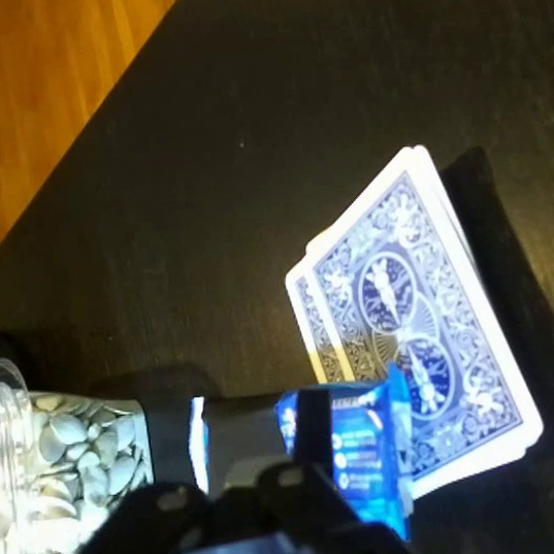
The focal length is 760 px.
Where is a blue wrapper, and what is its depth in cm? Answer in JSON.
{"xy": [369, 402], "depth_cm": 22.6}
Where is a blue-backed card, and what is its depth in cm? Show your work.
Position in the image: (396, 284)
Edges: (359, 197), (476, 473)
Size in pixels = √((476 − 359)² + (473 − 197)²) = 300 px
Physical size ≈ 9.3 cm
Distance = focal length × physical size / size in pixels = 760 × 9.3 / 300 = 23.6 cm
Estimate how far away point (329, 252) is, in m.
0.26
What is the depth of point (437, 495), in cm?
23.7
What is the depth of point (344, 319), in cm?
25.7
